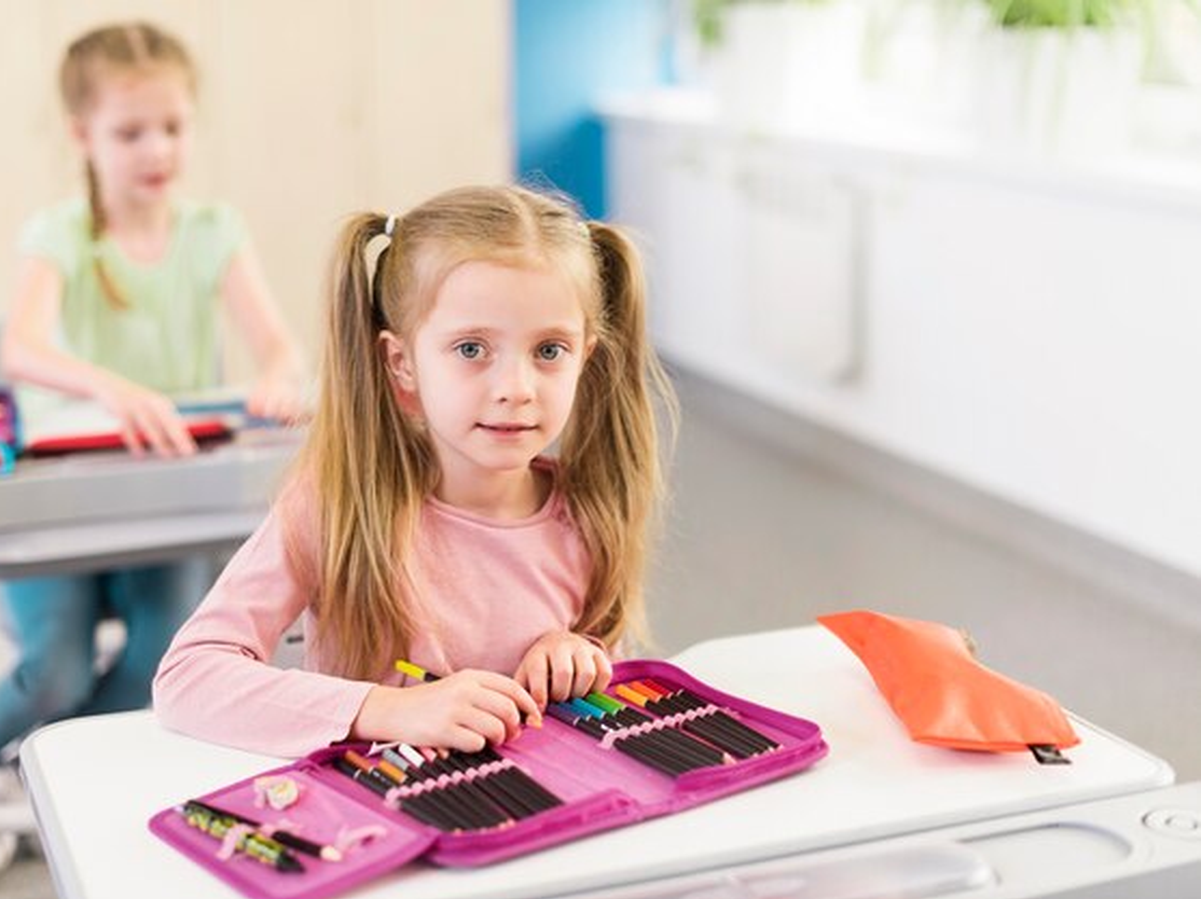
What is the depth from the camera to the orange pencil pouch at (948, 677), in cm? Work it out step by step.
Edge pixels: (843, 611), (1061, 764)
Physical span across the line of sight: about 18.9 cm
Apparent span = sqrt((1061 - 843)^2 + (764 - 611)^2) = 266 px
Focal length: about 1910 px
Distance from the camera = focal length * physical span / apparent span = 1910 * 18.9 / 266 = 135.7 cm
